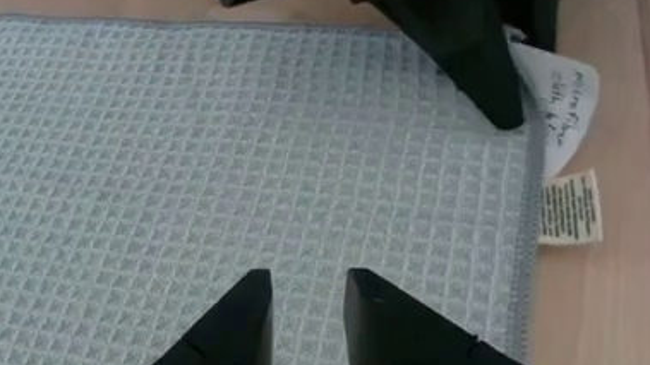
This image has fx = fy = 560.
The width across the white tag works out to 0.7 inches.
